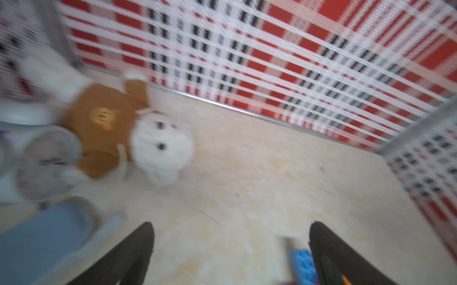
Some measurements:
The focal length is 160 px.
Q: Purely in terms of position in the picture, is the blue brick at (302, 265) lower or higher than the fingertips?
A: lower
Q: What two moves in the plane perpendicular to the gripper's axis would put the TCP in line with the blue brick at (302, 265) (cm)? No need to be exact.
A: right 12 centimeters and down 21 centimeters
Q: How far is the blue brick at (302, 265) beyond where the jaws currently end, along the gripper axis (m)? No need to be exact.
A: 0.09 meters
